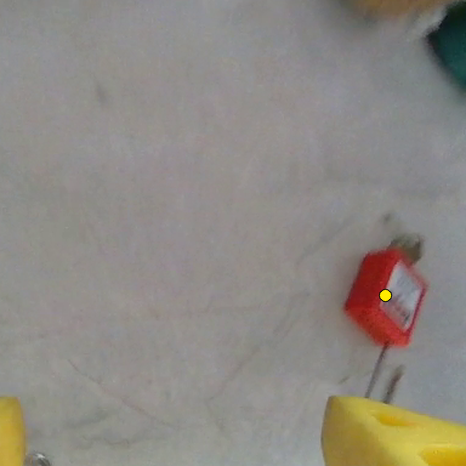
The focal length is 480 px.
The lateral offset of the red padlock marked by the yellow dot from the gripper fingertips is 12.2 cm to the right.
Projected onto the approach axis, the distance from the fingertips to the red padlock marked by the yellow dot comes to 16.1 cm.
